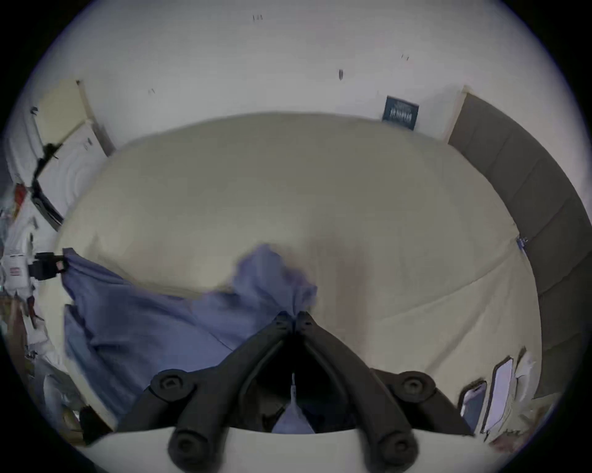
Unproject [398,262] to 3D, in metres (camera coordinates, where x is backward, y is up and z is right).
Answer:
(-0.236, -0.039, 0.156)

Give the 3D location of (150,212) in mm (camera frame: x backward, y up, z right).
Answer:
(-307, 57, -331)

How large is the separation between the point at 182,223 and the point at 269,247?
0.605ft

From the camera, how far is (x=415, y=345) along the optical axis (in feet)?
0.55

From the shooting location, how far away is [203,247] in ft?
0.84

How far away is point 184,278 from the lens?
22.8 cm

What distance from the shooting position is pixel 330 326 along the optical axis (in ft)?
0.64

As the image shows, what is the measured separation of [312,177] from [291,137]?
0.702ft

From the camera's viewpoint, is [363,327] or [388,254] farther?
[388,254]

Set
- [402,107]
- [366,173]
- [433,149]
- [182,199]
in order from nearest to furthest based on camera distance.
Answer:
[182,199] → [366,173] → [433,149] → [402,107]

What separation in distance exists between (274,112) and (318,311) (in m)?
0.81

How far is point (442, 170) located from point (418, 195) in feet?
0.70

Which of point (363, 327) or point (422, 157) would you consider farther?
point (422, 157)

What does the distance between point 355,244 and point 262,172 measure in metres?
0.25

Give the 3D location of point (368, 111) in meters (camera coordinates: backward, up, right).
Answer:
(-0.629, 0.582, 0.337)

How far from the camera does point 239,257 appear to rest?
247 mm

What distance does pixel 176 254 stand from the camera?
24.9cm

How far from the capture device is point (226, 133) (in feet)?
1.70

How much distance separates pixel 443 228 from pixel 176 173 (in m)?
0.65

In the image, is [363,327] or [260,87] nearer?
[363,327]

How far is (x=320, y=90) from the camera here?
581mm

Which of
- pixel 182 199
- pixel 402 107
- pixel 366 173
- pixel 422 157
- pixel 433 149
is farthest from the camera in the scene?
pixel 402 107

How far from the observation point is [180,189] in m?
0.34
